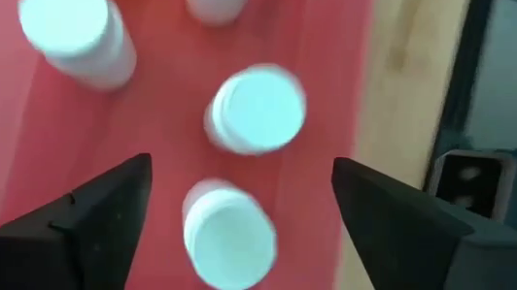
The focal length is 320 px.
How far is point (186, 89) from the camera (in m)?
0.203
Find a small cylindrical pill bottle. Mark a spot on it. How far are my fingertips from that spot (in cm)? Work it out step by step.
Where the fingertips would meet: pixel (248, 173), depth ≈ 11.0 cm
Small cylindrical pill bottle: pixel (68, 14), depth ≈ 12.6 cm
Ahead = object depth − fingertip depth = 12.6 − 11.0 = 1.6 cm
Right of the fingertips ≈ -7.1 cm
Down from the fingertips ≈ -6.1 cm
Total distance = √(ahead² + right² + down²) = √(1.6² + (-7.1)² + (-6.1)²) = 9.5 cm
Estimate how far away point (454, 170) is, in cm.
19.9
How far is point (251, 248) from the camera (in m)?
0.126
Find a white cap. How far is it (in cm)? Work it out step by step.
Position in the image: (230, 237)
Edges: (191, 258), (269, 219)
Size in the image = √((269 − 191)² + (258 − 219)²) = 87 px
Physical size ≈ 3.5 cm
Distance = focal length × physical size ÷ size in the image = 320 × 3.5 ÷ 87 = 12.9 cm
